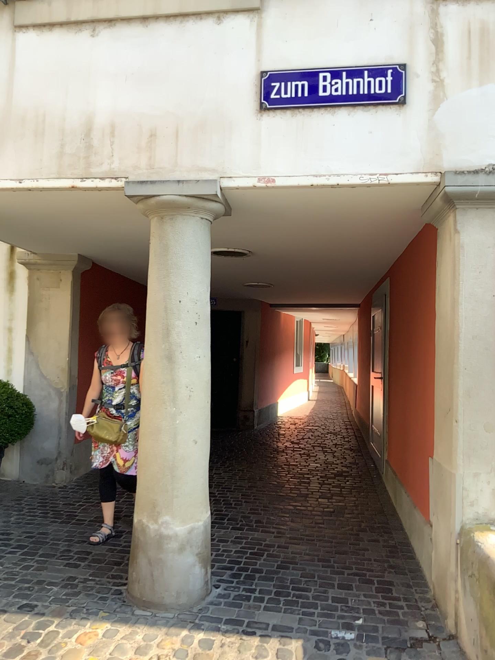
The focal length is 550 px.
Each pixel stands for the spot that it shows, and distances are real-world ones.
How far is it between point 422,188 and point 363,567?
229 cm

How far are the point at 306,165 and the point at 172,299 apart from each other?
99 centimetres

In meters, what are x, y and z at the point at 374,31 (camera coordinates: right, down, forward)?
(0.64, -1.53, 2.84)

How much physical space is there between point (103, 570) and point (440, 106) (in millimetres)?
3191

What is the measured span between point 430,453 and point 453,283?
1.01m

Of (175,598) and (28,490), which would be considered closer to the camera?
(175,598)

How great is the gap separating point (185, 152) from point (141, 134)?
0.27m

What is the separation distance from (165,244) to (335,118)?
3.62ft

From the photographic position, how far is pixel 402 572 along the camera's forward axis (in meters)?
3.40

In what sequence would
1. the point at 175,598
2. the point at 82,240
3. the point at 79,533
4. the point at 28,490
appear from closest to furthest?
the point at 175,598 → the point at 79,533 → the point at 82,240 → the point at 28,490

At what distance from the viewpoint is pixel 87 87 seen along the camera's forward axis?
306 centimetres

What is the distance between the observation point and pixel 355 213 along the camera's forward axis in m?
3.43

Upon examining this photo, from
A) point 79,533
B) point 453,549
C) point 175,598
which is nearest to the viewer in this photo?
point 453,549

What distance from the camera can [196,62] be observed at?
9.78 ft

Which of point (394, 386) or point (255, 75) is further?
point (394, 386)

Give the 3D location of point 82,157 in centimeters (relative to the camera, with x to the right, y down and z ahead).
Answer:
(-91, -94, 304)

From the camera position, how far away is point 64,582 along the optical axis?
309cm

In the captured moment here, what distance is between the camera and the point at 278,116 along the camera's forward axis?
2893mm

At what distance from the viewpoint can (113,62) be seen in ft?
10.0

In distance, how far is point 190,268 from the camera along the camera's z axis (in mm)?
2961

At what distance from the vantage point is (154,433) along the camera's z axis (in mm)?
2965

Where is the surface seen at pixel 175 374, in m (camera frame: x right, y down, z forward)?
(-0.39, 0.24, 2.91)
